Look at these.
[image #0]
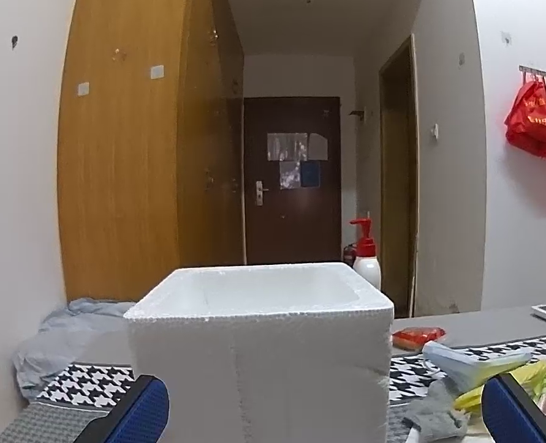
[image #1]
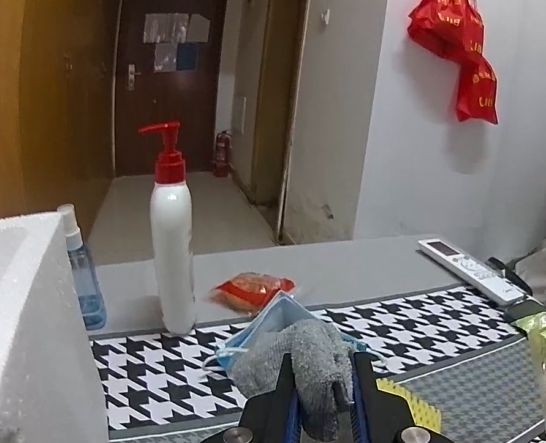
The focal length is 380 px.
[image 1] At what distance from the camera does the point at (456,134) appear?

1.45 meters

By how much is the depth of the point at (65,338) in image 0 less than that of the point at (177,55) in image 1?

2.18 meters

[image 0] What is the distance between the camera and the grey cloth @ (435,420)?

0.30 meters

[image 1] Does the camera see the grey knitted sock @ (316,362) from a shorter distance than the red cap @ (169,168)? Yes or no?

yes

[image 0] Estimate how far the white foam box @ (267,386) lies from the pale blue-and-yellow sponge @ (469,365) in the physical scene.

0.26 meters

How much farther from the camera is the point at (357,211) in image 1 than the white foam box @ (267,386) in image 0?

1.24 meters

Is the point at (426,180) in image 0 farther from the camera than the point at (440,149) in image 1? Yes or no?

yes

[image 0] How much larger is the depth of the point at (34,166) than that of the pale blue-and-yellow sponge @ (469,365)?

0.99 meters

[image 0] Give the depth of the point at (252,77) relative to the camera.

4.00 meters

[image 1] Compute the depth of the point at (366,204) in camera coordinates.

1.47 meters

